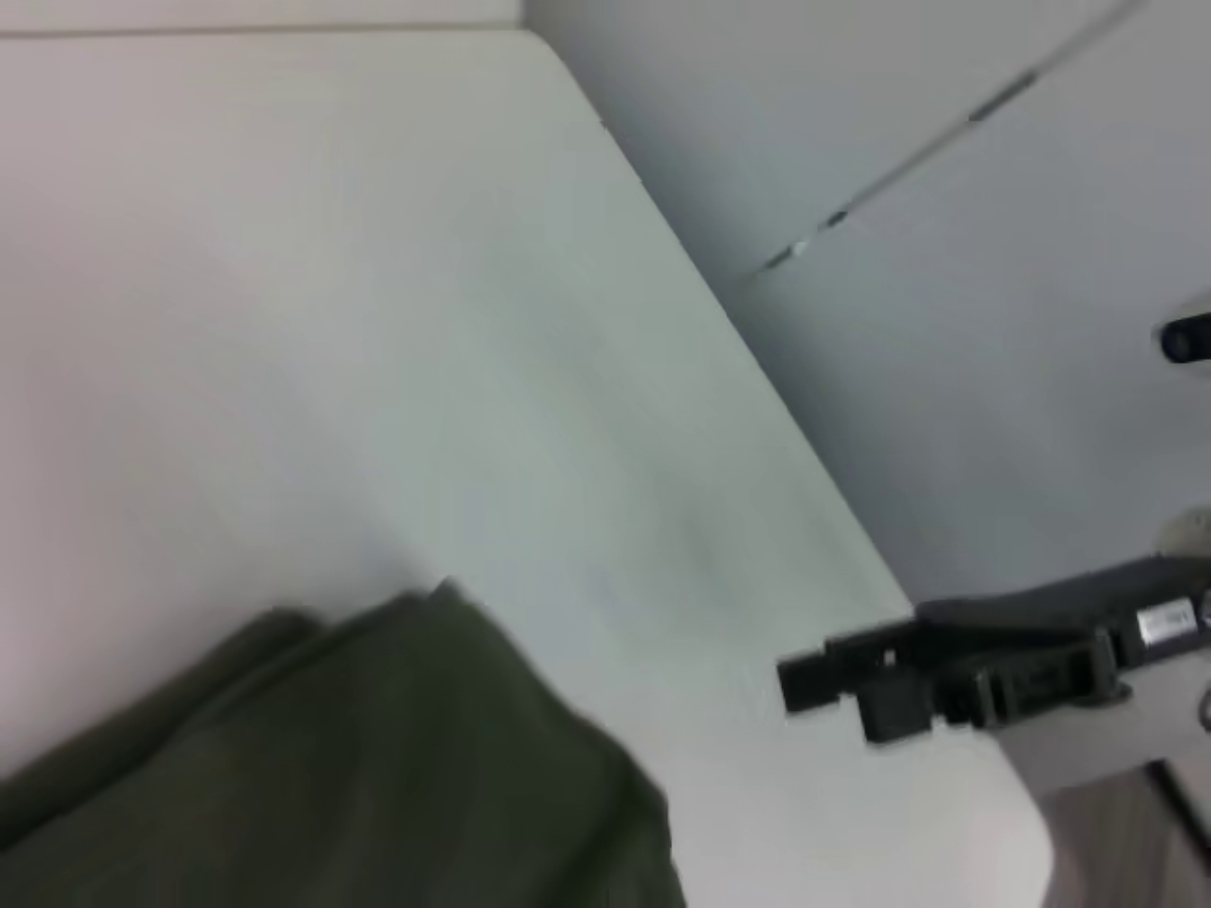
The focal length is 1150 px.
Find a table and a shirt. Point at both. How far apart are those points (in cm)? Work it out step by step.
Table: pixel (377, 343), depth ≈ 47.2 cm
Shirt: pixel (358, 776), depth ≈ 31.8 cm
Gap in the image plane ≈ 13.7 cm
Depth gap = 47.2 - 31.8 = 15.4 cm
Total distance = √(gap in the image plane² + depth gap²) = √(13.7² + 15.4²) = 20.6 cm
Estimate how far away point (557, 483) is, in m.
0.51
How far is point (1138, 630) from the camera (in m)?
0.32
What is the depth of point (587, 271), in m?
0.61
